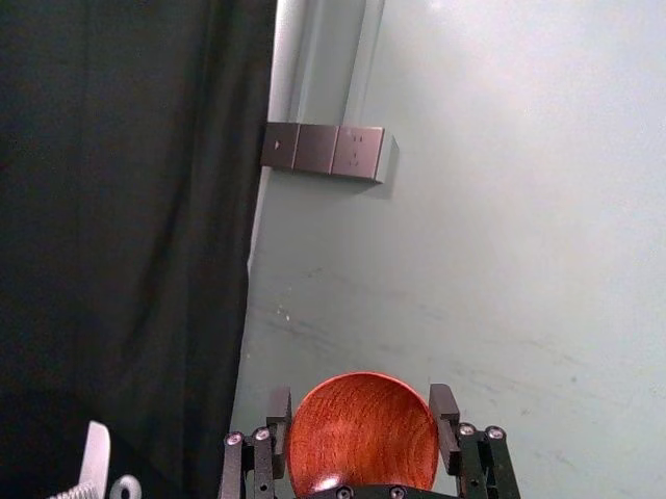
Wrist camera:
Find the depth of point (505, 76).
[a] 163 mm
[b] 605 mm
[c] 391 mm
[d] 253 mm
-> [b] 605 mm
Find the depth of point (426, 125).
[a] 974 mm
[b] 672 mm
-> [b] 672 mm
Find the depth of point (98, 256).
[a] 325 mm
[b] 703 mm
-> [b] 703 mm
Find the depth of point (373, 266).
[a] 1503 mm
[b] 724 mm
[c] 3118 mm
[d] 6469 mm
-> [b] 724 mm
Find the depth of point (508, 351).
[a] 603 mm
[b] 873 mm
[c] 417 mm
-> [a] 603 mm
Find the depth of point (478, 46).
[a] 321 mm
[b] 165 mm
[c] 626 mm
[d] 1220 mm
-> [c] 626 mm
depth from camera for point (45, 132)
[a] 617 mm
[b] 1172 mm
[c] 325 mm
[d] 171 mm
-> [a] 617 mm
